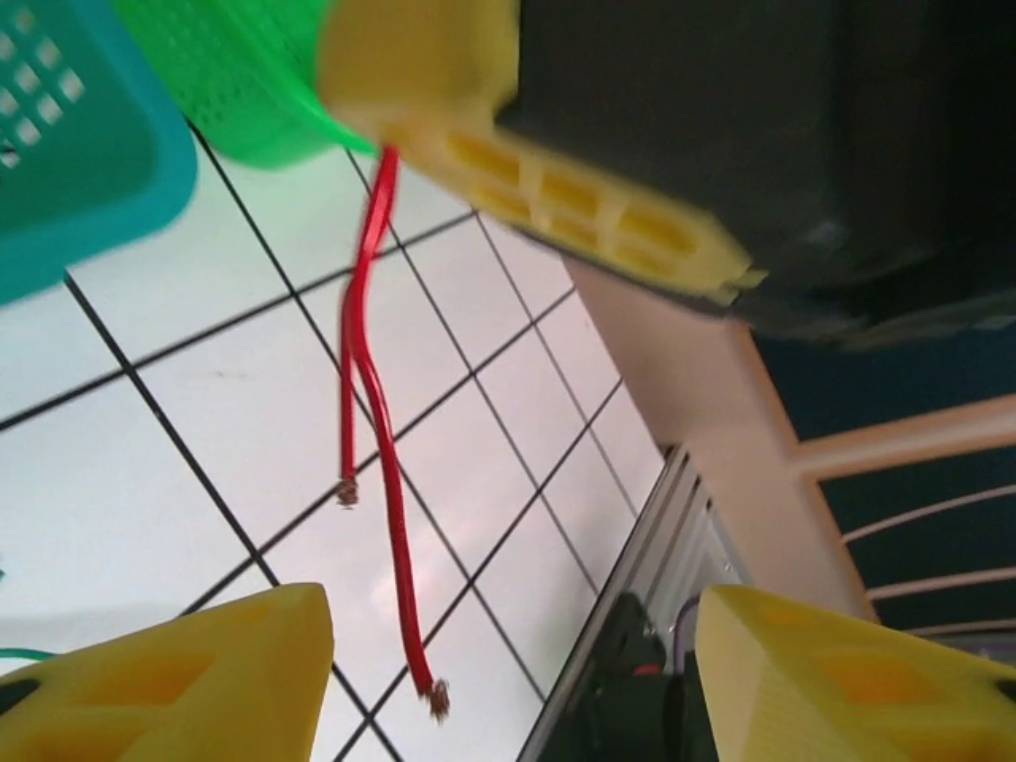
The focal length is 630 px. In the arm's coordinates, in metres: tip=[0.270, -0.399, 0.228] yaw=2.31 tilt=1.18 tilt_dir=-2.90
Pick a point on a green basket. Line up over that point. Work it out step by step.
Green basket: pixel (234, 59)
Going straight down, the gripper lands at: (45, 669)
Gap right in the picture ≈ -0.026 m (measured parallel to the ground, though from here the point appears right of the landing spot)
Gap up in the picture ≈ 0.227 m
Picture right, in the arm's axes = (cos(yaw), sin(yaw)) = (cos(2.31), sin(2.31)) = (-0.674, 0.739)
Picture up, in the arm's axes = (-sin(yaw), cos(yaw)) = (-0.739, -0.674)
Move = gap right · picture right + gap up · picture up = -0.026 · (-0.674, 0.739) + 0.227 · (-0.739, -0.674) = (-0.150, -0.172) m
Target = tip + move = (0.270, -0.399) + (-0.150, -0.172) = (0.120, -0.571) m
Distance to move = √((-0.150)² + (-0.172)²) = 0.228 m
Lined up before moving (within 0.02 m)? 0.228 ≥ 0.02, so no
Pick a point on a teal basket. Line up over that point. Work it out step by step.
Teal basket: pixel (97, 143)
Going straight down, the gripper lands at: (45, 669)
Gap right in the picture ≈ -0.057 m (measured parallel to the ground, though from here the point appears right of the landing spot)
Gap up in the picture ≈ 0.148 m
Picture right, in the arm's axes = (cos(yaw), sin(yaw)) = (cos(2.31), sin(2.31)) = (-0.674, 0.739)
Picture up, in the arm's axes = (-sin(yaw), cos(yaw)) = (-0.739, -0.674)
Move = gap right · picture right + gap up · picture up = -0.057 · (-0.674, 0.739) + 0.148 · (-0.739, -0.674) = (-0.071, -0.142) m
Target = tip + move = (0.270, -0.399) + (-0.071, -0.142) = (0.199, -0.541) m
Distance to move = √((-0.071)² + (-0.142)²) = 0.159 m
Lined up before moving (within 0.02 m)? 0.159 ≥ 0.02, so no
